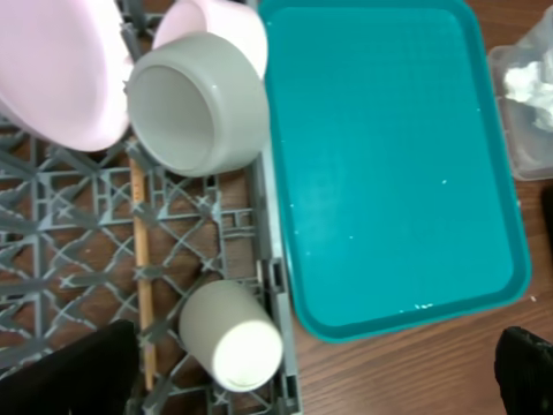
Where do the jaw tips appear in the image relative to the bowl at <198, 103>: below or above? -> Below.
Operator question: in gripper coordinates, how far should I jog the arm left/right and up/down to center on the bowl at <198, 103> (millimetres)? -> Left: 86 millimetres; up: 22 millimetres.
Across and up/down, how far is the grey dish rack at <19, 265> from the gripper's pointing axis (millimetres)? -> Left: 277 millimetres; down: 126 millimetres.
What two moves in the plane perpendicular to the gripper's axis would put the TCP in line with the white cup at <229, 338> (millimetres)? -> Left: 66 millimetres; down: 137 millimetres.
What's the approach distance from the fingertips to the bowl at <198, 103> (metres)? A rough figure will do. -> 0.20 metres.
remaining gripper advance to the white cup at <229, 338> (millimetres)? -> 136 millimetres.
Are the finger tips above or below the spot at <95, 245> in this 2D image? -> Below.
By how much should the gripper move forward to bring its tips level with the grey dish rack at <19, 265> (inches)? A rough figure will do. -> 8 inches.
